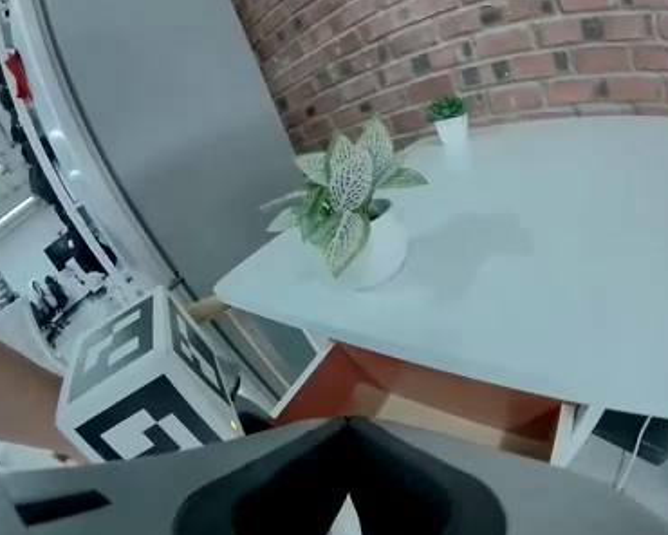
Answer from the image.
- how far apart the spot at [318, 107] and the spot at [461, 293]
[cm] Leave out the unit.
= 80.8
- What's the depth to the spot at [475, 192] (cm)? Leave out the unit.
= 24.4
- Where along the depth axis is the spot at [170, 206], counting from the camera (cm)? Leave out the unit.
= 57.7
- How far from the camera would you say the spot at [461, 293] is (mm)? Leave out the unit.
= 139
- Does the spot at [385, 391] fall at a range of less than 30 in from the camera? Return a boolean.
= True
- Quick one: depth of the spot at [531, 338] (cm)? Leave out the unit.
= 9.8
